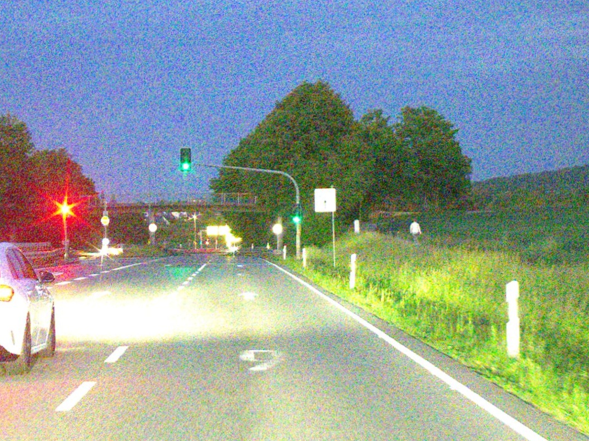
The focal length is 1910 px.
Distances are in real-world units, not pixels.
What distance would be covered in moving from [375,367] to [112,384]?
3.67m

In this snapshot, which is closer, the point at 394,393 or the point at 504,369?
the point at 394,393

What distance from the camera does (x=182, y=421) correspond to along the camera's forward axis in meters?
15.5

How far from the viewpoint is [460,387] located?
62.3 feet

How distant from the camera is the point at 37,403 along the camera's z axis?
16.9 meters

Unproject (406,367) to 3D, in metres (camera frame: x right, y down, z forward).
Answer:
(1.25, 1.64, 21.36)

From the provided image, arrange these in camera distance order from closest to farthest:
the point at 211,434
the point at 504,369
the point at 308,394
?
the point at 211,434 → the point at 308,394 → the point at 504,369

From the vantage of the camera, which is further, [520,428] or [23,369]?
[23,369]

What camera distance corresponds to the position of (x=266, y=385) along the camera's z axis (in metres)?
19.1

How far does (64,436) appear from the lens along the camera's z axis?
1427 centimetres

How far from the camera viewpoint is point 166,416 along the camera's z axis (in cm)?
1585

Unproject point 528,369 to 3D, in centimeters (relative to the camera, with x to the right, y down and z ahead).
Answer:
(251, 159, 2045)

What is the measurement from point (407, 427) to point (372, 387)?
3787mm

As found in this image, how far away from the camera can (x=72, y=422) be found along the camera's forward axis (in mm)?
15321

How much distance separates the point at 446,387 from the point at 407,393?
867 mm

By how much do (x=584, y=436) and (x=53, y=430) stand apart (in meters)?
4.11

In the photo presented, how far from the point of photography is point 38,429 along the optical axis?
579 inches

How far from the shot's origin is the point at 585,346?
87.9 feet

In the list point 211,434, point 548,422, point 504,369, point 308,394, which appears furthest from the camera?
point 504,369

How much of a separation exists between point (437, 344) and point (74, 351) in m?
5.24

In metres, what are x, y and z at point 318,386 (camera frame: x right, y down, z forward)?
(0.24, 1.66, 19.17)

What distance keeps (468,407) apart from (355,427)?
2.15 metres
